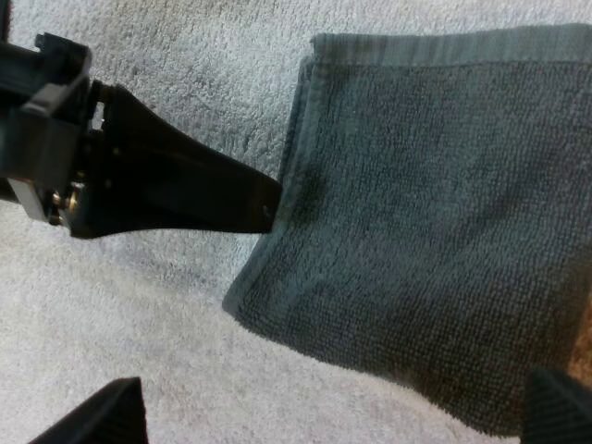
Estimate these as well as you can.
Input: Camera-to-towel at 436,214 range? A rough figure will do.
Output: About 24 cm.
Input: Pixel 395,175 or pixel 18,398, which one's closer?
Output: Pixel 395,175.
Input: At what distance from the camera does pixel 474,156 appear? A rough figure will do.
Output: About 23 cm.
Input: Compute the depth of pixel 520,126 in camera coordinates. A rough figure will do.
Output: About 22 cm.
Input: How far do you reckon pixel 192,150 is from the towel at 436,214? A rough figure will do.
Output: About 10 cm.
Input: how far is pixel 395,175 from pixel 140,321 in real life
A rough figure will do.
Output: About 17 cm.
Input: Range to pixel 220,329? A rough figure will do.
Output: About 29 cm.
